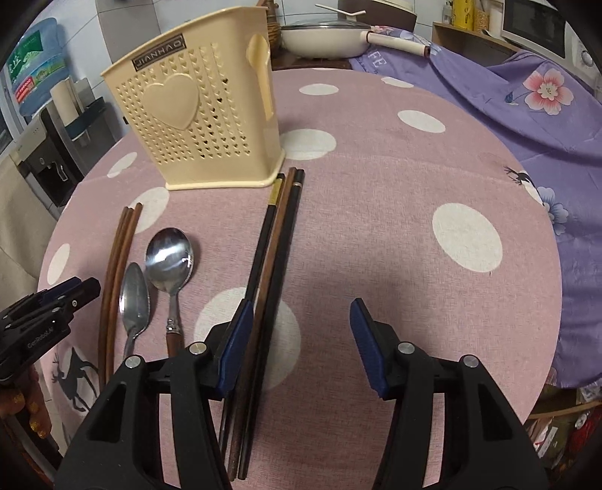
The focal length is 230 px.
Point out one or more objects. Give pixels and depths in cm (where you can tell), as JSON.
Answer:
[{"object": "pot", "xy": [323, 36]}, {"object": "cream perforated utensil holder", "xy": [195, 108], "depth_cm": 14.1}, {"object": "purple flowered cloth", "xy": [527, 98]}]

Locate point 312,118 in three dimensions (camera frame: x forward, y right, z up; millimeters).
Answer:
(279, 16, 167)

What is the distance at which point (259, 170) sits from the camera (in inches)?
7.65

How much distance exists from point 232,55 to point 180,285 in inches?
6.37

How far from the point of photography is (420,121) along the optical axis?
26.2 cm

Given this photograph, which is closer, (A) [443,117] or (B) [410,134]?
(B) [410,134]

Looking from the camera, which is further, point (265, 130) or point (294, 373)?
point (265, 130)

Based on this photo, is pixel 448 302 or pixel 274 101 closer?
pixel 448 302

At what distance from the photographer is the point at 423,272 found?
0.142 m

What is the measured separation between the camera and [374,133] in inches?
9.61

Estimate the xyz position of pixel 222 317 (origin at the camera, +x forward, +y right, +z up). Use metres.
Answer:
(0.140, -0.051, -0.048)

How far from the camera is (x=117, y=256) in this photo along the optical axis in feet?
0.581

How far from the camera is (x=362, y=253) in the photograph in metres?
0.156

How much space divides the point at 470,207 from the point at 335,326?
0.537ft

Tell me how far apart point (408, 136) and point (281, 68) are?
48.3 centimetres

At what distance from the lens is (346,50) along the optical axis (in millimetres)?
483

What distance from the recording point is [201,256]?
0.556 feet

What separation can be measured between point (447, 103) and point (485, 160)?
19.4 cm
